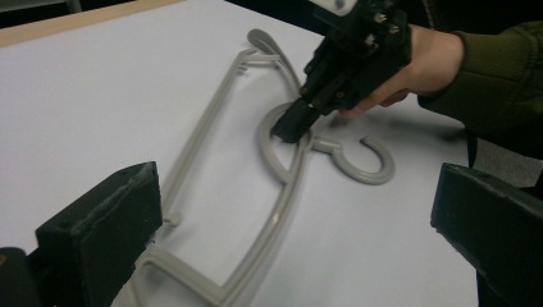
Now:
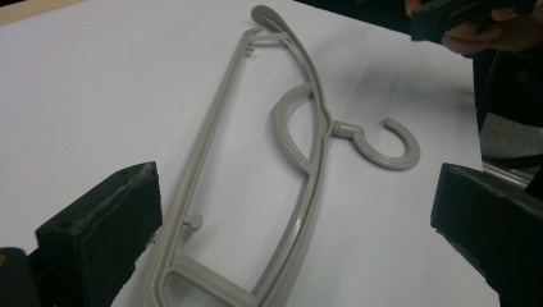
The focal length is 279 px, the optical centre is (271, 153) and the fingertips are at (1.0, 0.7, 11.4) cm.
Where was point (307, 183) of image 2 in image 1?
[284, 191]
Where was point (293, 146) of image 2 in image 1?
[275, 157]
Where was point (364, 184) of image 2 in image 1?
[339, 195]
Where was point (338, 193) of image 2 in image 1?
[314, 202]
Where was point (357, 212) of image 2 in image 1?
[331, 220]
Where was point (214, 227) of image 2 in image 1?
[194, 225]
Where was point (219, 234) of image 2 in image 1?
[198, 232]
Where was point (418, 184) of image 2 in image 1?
[391, 198]
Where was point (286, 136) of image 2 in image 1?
[268, 147]
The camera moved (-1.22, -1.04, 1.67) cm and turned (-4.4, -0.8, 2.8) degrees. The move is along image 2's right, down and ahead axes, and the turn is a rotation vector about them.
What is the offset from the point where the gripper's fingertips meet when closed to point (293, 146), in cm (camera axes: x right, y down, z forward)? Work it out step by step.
Match in image 1: (275, 157)
Lens distortion: small, but the parallax is too slight for a reliable depth
Depth by eye: about 23.1 cm
Right of the camera = (x - centre x) * depth / focal length = (293 - 271) * 23.1 / 279 = 1.8 cm
Down from the camera = (y - centre y) * depth / focal length = (146 - 153) * 23.1 / 279 = -0.6 cm
Offset = (right, down, depth) - fingertips = (1.8, -0.6, 23.1) - (1.0, 0.7, 11.4) = (0.8, -1.3, 11.7) cm
Would closing now pinch that exact spot? no
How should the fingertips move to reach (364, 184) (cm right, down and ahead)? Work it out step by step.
Match in image 1: (339, 195)
Lens distortion: small
With the camera's turn undone = (339, 195) rotated by (4.4, 0.8, -2.8) degrees = (344, 170)
Parallax in x = 344 - 364 = -20 px
Pixels from centre = 344 - 271 = 73 px
Depth = (focal length * move right - pixels from centre * move ahead) / parallax = (279 * (-1.22) - 73 * 1.67) / (-20) = (-340.38 - 121.91) / (-20) = -462.29 / (-20) = 23.1 cm
Right of the camera = (x - centre x) * depth / focal length = (364 - 271) * 23.1 / 279 = 7.7 cm
Down from the camera = (y - centre y) * depth / focal length = (184 - 153) * 23.1 / 279 = 2.6 cm
Offset = (right, down, depth) - fingertips = (7.7, 2.6, 23.1) - (1.0, 0.7, 11.4) = (6.7, 1.9, 11.7) cm
Would closing now pinch that exact spot? no
